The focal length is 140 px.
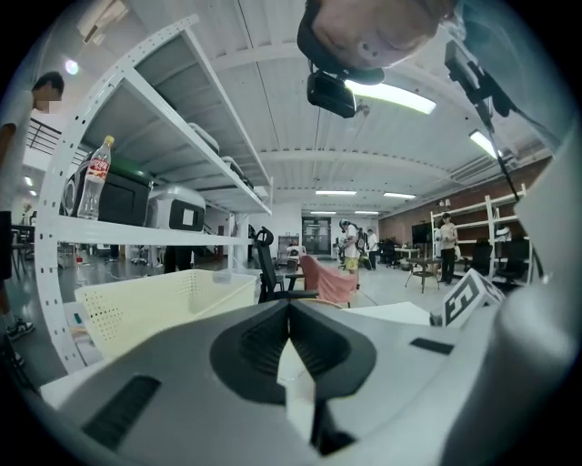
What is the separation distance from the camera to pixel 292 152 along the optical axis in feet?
8.20

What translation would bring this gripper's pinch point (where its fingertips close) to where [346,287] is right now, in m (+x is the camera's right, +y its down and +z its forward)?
(0.686, 0.607, 1.463)

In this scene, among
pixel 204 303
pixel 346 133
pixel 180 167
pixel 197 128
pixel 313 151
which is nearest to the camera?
pixel 204 303

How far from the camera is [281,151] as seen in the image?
2.52m

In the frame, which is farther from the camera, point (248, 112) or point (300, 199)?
point (300, 199)

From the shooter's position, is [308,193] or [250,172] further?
[308,193]

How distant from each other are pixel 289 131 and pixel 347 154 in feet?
4.09

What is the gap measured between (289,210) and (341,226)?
2519 millimetres

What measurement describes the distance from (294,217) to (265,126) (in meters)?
3.29

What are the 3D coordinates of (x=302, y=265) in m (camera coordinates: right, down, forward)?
(0.159, 0.410, 1.765)

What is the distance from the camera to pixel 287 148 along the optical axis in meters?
2.46

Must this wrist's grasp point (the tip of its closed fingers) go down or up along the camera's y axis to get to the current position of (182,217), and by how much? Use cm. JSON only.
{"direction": "up", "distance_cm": 13.9}

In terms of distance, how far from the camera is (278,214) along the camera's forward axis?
4.93 m

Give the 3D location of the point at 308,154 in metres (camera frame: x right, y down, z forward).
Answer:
(0.367, -1.587, 2.475)

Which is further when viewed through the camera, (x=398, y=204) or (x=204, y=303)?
(x=398, y=204)

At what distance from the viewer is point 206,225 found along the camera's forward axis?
3.93 m

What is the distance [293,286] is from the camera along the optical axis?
1.50 m

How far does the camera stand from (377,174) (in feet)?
10.12

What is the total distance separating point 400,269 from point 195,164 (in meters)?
5.76

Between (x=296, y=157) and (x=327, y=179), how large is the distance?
59.87 inches

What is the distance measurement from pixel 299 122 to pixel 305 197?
2965 millimetres

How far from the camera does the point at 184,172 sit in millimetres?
714

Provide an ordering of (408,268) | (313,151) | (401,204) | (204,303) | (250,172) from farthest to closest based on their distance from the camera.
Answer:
(401,204)
(408,268)
(313,151)
(250,172)
(204,303)

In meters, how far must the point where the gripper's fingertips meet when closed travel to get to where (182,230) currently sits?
0.73

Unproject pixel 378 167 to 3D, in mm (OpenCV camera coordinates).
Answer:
(2122, -1614, 2756)

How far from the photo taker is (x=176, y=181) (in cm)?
82.9

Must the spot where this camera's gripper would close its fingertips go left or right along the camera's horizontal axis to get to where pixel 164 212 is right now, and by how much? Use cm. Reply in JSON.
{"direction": "left", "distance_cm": 57.1}
